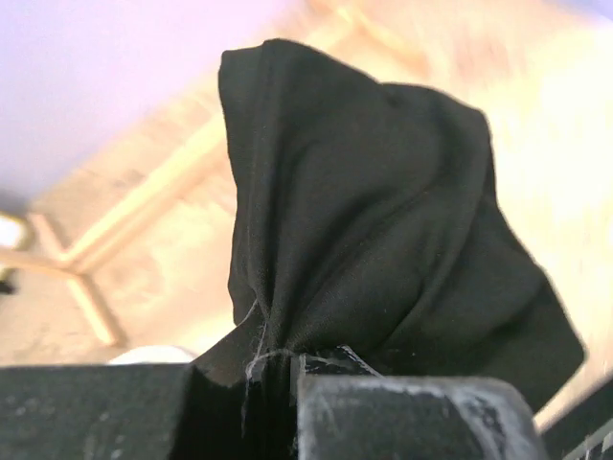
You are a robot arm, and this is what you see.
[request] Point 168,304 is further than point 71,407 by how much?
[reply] It's 19.7 inches deeper.
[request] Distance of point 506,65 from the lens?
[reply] The camera is 22.1 inches from point 506,65.
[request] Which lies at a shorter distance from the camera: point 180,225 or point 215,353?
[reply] That would be point 215,353.
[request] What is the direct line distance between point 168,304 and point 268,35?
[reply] Roughly 19.4 inches in a straight line.
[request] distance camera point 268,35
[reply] I'd say 26.3 inches.
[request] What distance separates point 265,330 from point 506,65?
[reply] Straight line: 24.6 inches.
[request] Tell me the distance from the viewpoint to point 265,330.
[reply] About 3.9 inches.
